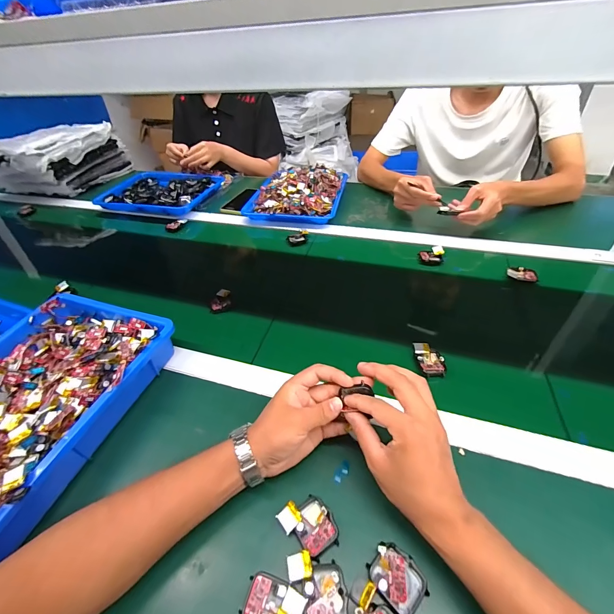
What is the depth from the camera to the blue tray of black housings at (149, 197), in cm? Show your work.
Edge pixels: (92, 202), (222, 177)
Real span parallel to the image plane ≈ 39.7 cm
Apparent span = sqrt((222 - 92)^2 + (202 - 177)^2) = 132 px
Focal length ≈ 320 px
Distance from the camera = focal length * real span / apparent span = 320 * 39.7 / 132 = 96.2 cm
